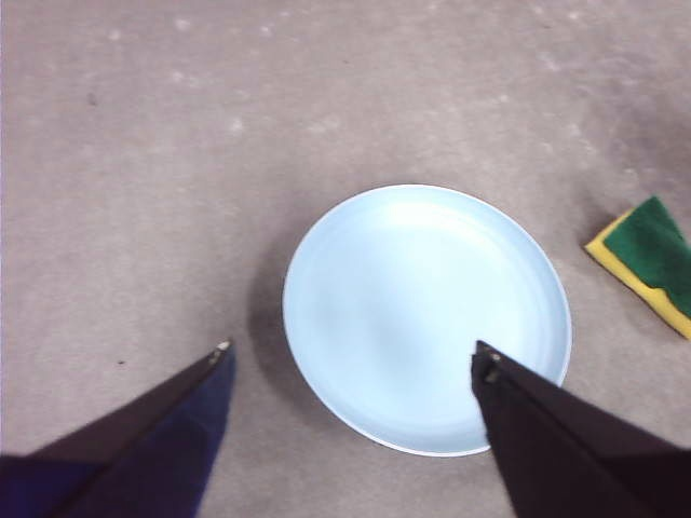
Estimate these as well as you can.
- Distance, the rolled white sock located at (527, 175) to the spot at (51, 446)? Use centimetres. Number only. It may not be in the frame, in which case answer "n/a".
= n/a
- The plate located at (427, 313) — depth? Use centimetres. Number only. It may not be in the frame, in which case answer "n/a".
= 36.9
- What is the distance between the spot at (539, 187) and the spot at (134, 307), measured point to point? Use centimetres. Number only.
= 34.9
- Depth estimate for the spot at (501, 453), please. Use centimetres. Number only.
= 11.4
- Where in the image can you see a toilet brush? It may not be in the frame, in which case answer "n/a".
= n/a
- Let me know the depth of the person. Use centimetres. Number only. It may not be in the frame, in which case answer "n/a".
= n/a
